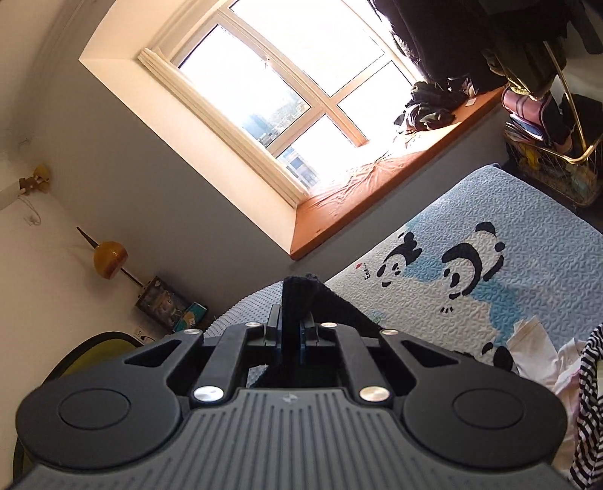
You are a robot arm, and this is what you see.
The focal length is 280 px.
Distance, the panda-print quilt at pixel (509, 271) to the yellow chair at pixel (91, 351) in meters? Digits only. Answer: 1.87
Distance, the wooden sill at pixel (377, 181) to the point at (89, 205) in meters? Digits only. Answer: 1.82
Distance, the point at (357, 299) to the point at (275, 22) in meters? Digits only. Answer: 2.09
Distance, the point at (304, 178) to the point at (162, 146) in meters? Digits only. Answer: 1.21
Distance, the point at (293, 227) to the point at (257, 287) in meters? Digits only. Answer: 0.50
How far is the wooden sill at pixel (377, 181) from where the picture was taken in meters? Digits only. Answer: 1.43
